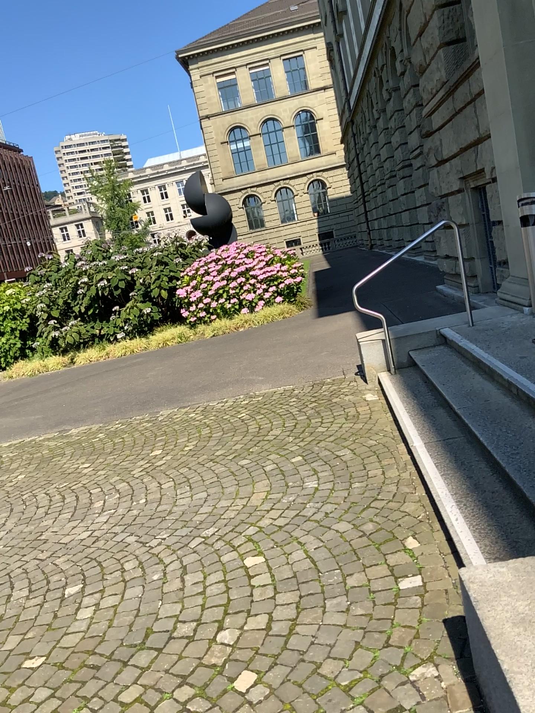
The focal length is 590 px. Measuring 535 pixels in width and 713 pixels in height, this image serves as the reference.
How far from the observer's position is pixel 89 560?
3.30 metres

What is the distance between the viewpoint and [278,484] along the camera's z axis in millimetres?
3865

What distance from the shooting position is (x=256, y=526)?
3.35 m

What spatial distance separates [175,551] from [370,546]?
107 cm

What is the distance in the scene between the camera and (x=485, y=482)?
3039 mm

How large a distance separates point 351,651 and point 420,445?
6.05 feet

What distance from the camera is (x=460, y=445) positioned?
3.57 metres

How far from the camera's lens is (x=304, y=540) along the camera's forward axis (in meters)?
3.08

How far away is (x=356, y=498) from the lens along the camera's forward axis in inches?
135

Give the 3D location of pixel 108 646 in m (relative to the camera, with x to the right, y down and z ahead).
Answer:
(-0.67, 1.26, 2.52)

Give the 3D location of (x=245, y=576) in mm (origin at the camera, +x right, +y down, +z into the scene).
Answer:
(-100, 1092, 2848)

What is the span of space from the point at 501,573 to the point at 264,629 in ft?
3.51

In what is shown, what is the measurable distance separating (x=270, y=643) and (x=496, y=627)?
3.49 ft

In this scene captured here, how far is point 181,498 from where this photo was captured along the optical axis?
3922 millimetres

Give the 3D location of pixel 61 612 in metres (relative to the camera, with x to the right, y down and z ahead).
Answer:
(-0.98, 1.27, 2.85)

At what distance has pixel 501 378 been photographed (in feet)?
13.1
